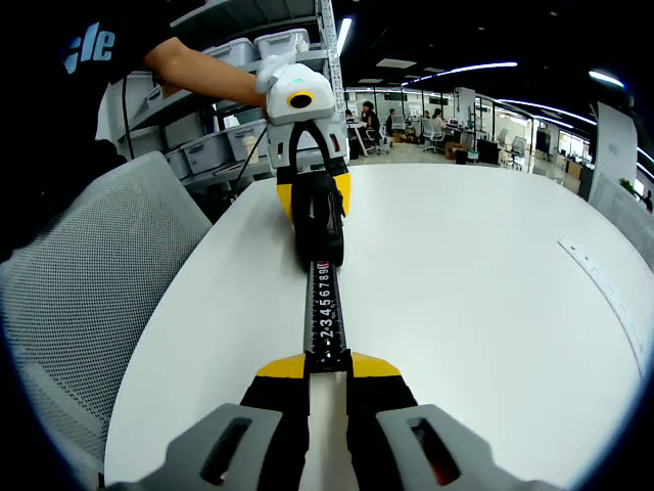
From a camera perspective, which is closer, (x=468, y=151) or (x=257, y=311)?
(x=257, y=311)

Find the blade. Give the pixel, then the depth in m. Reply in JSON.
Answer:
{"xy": [325, 301], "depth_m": 0.160}

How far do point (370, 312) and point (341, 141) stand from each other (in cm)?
19.7

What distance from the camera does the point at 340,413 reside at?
0.339 feet

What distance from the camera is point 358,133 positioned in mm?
3545

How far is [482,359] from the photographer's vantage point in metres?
0.112

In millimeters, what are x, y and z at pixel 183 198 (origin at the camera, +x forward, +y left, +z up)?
(314, 265, 98)

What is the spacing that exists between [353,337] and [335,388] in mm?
42

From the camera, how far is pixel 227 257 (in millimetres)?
257

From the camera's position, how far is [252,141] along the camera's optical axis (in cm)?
96.4

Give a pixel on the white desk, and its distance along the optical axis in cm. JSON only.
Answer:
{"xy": [460, 266], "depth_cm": 19.4}

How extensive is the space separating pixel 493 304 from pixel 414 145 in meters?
5.916

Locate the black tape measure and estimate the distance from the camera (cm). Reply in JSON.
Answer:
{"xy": [319, 233], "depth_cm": 19.0}

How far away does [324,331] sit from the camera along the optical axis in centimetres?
13.6

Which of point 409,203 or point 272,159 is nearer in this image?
point 272,159

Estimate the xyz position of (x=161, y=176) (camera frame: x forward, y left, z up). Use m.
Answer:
(0.268, 0.288, 0.131)

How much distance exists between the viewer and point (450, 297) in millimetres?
165

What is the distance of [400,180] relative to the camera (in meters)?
0.428

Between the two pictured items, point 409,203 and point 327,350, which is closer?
point 327,350

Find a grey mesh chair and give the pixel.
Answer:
(83, 287)

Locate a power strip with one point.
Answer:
(605, 292)

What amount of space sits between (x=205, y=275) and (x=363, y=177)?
0.378 m
